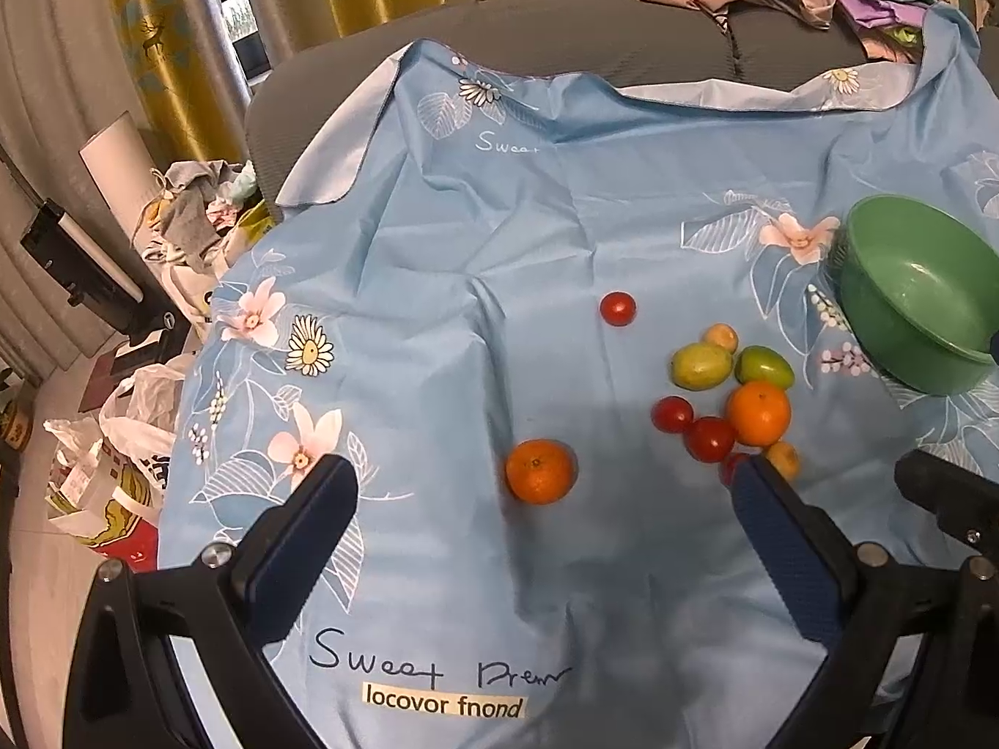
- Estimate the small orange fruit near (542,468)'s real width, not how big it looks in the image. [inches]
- The small orange fruit near (542,468): about 1.7 inches.
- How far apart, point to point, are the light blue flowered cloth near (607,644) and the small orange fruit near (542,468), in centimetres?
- Roughly 11.2 centimetres in a straight line.
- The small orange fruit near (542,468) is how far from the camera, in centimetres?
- Somewhere near 25.8 centimetres.
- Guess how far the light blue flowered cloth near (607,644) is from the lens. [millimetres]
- Somewhere near 199 millimetres.
